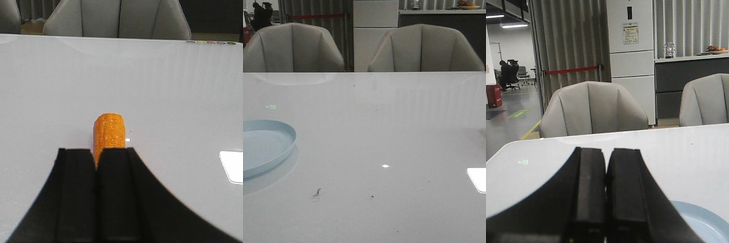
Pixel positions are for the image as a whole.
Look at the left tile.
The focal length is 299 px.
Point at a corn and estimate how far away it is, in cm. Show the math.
Location: (108, 131)
Edge pixels: (93, 140), (125, 140)
Apparent size = 125 − 93 = 32 px
Actual size ≈ 4.0 cm
Depth = focal length × actual size ÷ apparent size = 299 × 4.0 ÷ 32 = 37.4 cm
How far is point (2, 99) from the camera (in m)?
0.538
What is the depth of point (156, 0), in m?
0.982
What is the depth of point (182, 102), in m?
0.538
